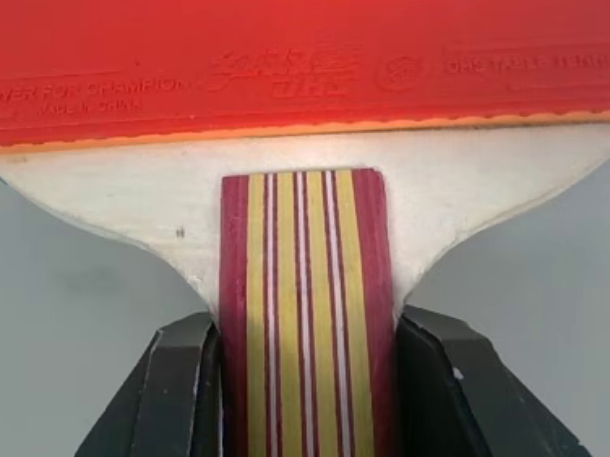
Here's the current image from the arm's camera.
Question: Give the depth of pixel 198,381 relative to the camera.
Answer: 2.8 in

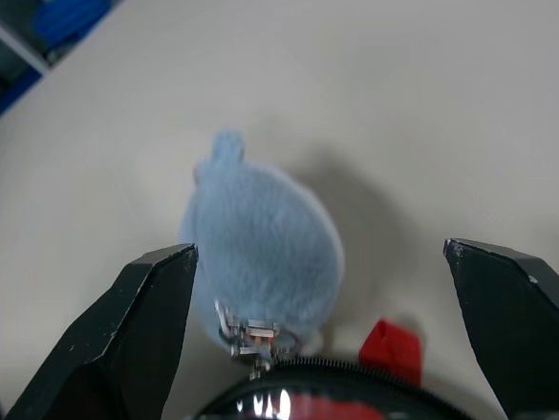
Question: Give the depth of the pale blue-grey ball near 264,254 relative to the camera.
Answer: 5.4 in

